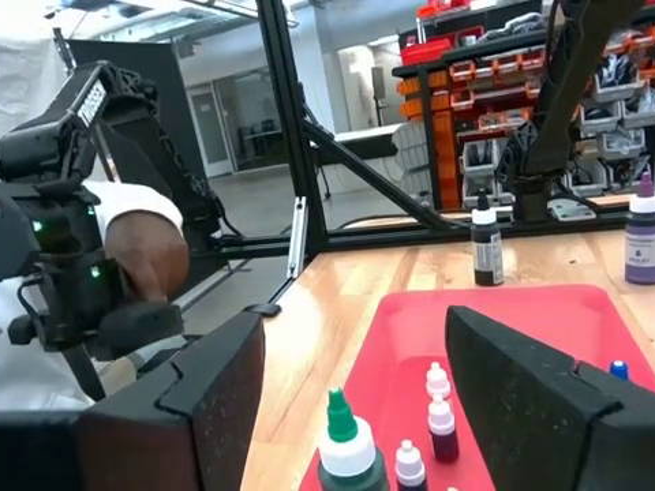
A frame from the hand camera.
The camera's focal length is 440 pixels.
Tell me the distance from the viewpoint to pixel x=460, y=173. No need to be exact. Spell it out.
Two hundred seven centimetres
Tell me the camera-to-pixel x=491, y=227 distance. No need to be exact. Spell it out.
Fifty centimetres
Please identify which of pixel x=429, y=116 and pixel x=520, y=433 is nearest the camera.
Pixel x=520, y=433
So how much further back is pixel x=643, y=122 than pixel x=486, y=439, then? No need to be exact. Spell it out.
One hundred forty centimetres
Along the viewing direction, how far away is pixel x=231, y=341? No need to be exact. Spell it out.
Eight centimetres
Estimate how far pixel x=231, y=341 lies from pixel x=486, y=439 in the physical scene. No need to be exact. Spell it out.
Five centimetres
